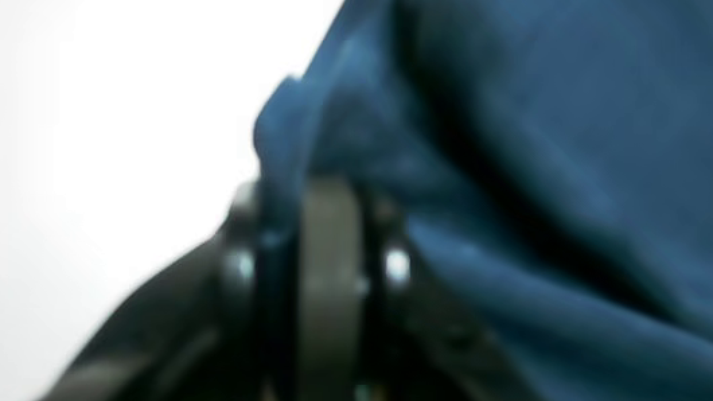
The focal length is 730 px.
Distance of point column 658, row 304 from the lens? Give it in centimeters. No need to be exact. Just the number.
15
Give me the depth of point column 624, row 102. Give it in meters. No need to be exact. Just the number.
0.17
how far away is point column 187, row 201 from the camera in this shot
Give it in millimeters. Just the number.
150
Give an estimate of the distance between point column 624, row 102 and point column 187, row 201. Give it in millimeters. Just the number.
97
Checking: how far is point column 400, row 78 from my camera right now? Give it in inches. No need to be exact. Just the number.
6
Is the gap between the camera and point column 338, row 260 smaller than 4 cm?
Nope
